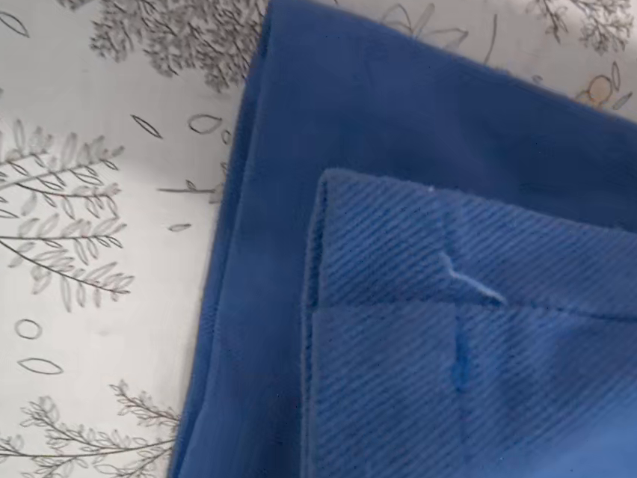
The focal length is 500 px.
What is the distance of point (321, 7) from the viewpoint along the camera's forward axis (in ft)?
0.45

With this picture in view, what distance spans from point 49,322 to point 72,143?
0.05 metres

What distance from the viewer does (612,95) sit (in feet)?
0.53

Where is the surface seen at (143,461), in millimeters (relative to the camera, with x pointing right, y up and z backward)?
(-57, -68, -160)

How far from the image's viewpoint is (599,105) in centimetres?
16.0

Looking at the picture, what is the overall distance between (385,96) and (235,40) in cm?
4.3

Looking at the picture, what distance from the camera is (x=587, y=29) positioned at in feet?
0.51

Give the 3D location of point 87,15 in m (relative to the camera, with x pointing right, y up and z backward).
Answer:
(-0.057, 0.052, -0.130)

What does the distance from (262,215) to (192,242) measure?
0.02 m

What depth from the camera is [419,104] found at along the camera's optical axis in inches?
5.75

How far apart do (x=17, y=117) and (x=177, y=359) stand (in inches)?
2.97

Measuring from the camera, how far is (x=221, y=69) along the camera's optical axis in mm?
138

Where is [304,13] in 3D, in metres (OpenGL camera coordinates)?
(-0.003, 0.055, -0.137)

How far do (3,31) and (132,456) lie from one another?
0.12m

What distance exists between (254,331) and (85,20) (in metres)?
0.09

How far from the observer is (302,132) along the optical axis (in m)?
0.14

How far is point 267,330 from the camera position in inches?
5.95

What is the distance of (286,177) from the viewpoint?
143 mm
